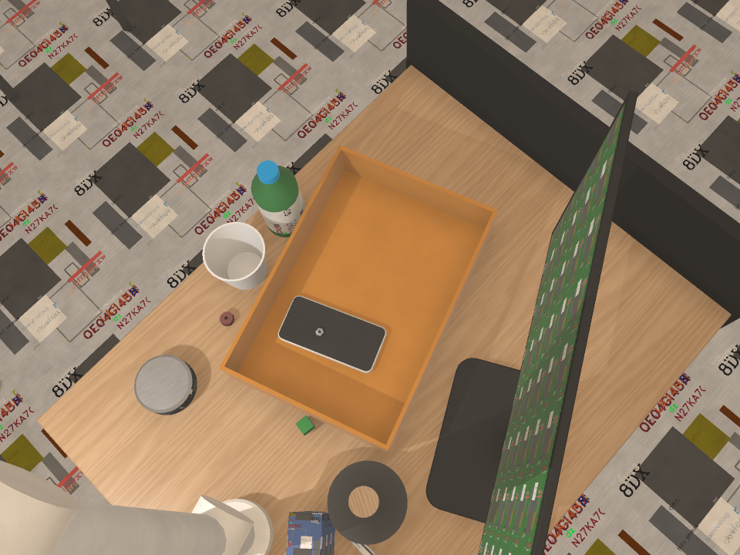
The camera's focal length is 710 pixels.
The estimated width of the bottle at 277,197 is 64 millimeters.
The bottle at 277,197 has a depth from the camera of 1005 millimeters.
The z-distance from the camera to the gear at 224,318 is 1081 millimeters.
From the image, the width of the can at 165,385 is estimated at 89 millimeters.
